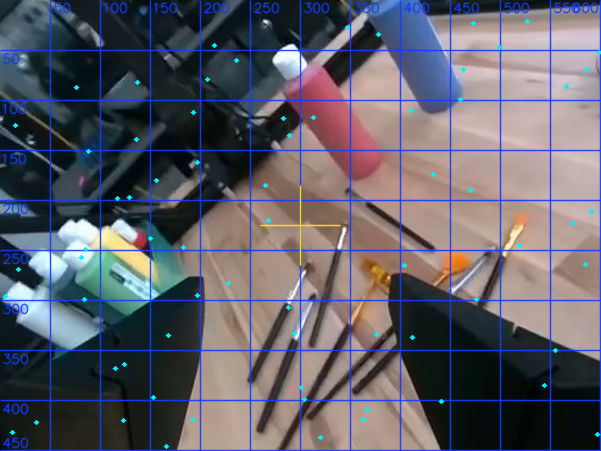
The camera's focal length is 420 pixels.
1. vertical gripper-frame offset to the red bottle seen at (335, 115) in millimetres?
up: 2
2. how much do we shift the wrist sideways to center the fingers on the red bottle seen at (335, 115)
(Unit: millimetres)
right: 62
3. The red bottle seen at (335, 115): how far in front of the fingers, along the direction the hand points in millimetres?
354
